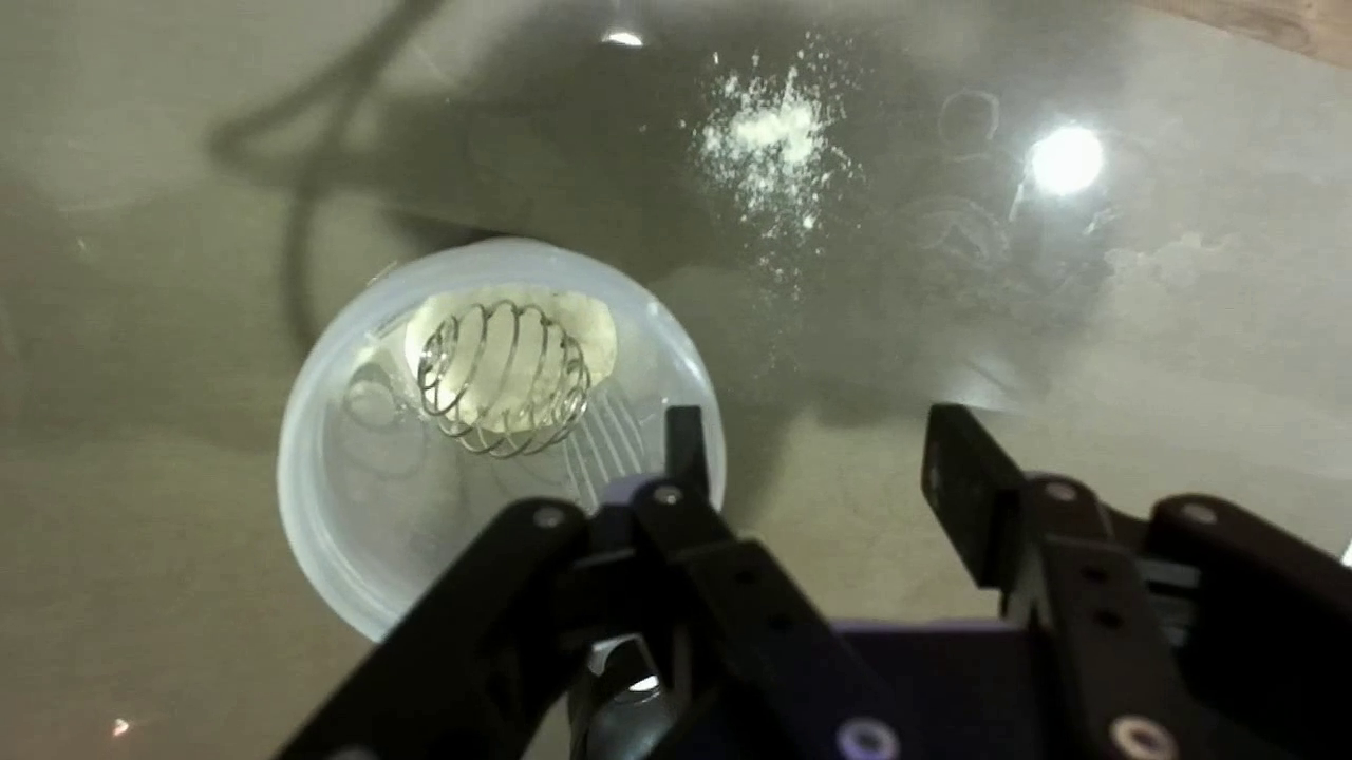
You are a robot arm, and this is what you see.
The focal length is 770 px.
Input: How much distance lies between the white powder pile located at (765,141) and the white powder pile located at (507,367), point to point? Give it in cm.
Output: 12.0
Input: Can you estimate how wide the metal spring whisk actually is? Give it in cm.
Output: 5.7
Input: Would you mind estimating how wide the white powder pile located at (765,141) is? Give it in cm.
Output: 4.5
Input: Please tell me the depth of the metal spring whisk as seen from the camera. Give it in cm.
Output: 26.9
